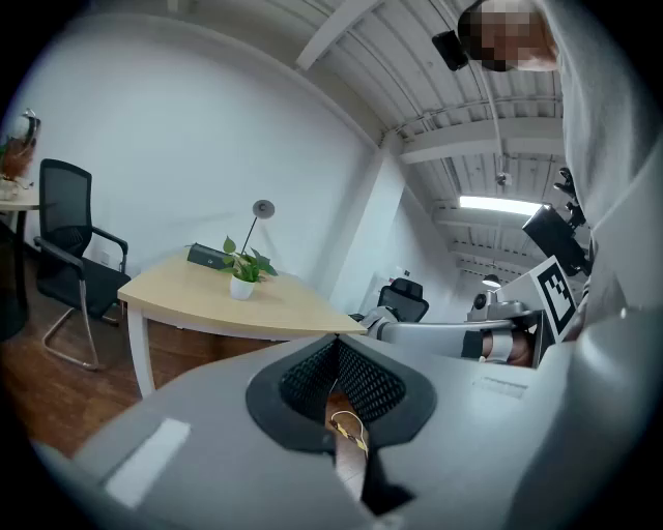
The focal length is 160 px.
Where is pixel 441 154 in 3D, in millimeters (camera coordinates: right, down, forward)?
(1209, -1214, 1334)

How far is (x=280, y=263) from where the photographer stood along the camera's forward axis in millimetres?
1413

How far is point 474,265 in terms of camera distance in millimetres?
4030

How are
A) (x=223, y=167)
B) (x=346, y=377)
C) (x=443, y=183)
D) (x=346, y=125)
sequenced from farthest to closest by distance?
(x=443, y=183) → (x=346, y=125) → (x=223, y=167) → (x=346, y=377)

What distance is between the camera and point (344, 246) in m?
1.62

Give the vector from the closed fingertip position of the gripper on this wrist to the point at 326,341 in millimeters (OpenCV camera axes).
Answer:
(-13, 0, -10)

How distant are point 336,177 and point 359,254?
2.823 ft

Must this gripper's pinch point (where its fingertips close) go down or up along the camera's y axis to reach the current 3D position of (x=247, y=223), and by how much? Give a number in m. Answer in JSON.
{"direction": "up", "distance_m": 0.382}

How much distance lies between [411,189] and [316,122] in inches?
68.92

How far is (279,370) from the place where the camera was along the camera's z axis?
67 mm

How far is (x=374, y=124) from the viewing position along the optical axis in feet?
4.96

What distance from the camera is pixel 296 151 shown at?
1236 millimetres

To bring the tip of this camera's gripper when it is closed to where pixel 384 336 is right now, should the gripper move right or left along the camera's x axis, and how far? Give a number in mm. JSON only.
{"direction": "right", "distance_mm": 31}

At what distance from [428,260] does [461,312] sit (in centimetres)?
264.9

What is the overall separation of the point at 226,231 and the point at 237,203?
241mm

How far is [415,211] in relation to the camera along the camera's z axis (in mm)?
2524

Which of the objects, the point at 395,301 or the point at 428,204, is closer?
the point at 395,301

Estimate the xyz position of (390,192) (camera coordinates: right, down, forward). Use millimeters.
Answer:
(678, -855, 1729)

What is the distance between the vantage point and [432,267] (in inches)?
137.94

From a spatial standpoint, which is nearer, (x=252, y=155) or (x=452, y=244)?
(x=252, y=155)

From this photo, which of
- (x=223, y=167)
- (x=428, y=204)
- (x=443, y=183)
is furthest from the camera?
(x=428, y=204)

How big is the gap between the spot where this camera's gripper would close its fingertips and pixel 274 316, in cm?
53.1

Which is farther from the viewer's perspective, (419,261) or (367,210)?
(419,261)

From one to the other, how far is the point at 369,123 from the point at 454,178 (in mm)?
1517

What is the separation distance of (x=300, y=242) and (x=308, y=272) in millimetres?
327

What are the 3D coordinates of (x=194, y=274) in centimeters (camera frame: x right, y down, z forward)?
(-59.3, 5.1, 53.5)

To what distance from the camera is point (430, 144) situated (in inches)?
52.78
